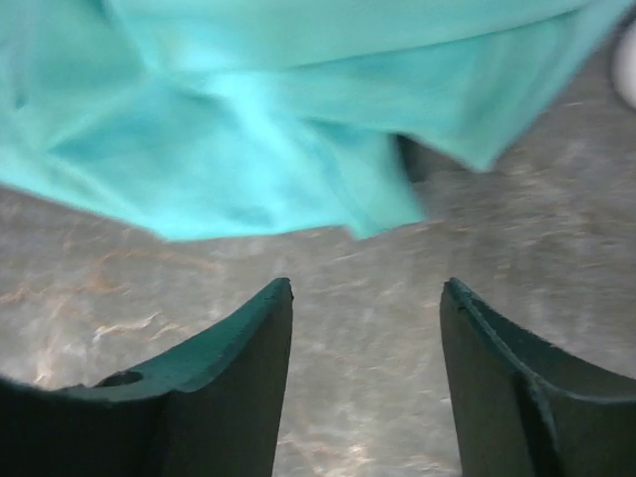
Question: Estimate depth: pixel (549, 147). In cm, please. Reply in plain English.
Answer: Pixel (549, 147) is at a depth of 18.1 cm.

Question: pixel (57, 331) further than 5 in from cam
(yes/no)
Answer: yes

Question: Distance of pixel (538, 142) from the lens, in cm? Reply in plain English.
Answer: The distance between the lens and pixel (538, 142) is 18.2 cm.

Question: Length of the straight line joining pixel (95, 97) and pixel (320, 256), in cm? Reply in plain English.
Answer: In the real scene, pixel (95, 97) and pixel (320, 256) are separated by 11.3 cm, point to point.

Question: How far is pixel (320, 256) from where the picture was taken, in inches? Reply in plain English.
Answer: Seen from the camera, pixel (320, 256) lies at a depth of 8.7 in.

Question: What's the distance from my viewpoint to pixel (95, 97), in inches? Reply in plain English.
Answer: The distance from the camera to pixel (95, 97) is 7.9 in.

